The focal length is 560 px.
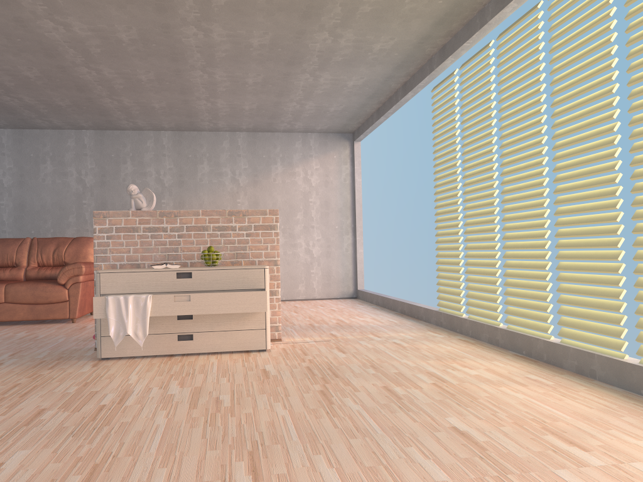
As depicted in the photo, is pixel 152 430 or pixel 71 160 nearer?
pixel 152 430

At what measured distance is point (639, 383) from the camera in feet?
8.54

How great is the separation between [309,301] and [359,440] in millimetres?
5905

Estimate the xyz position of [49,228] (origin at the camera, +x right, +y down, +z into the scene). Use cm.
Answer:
(-372, -17, 760)

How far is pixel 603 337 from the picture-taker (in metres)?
2.92

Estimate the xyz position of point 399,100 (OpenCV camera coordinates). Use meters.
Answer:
(0.85, -1.54, 6.10)

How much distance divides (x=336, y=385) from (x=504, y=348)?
153cm

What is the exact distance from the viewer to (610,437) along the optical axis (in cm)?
203

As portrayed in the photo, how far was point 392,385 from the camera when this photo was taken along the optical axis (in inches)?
114

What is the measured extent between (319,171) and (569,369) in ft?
18.3

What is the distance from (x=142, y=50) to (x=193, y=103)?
1698 millimetres

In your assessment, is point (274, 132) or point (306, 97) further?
point (274, 132)

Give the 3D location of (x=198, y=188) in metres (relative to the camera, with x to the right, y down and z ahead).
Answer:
(-1.76, -0.75, 7.94)

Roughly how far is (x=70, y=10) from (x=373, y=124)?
13.2 ft

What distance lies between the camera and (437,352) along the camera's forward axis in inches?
150

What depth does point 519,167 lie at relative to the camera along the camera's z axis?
369 cm

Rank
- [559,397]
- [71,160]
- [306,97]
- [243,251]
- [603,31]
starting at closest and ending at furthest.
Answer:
1. [559,397]
2. [603,31]
3. [243,251]
4. [306,97]
5. [71,160]

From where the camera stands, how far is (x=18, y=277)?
6444mm

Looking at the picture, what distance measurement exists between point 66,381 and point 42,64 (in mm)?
3241

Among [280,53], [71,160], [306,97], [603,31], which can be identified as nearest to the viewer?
[603,31]

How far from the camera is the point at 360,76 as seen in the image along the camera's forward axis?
5621mm

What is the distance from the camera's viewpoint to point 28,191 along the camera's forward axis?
24.8 ft

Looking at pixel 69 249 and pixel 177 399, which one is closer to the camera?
pixel 177 399
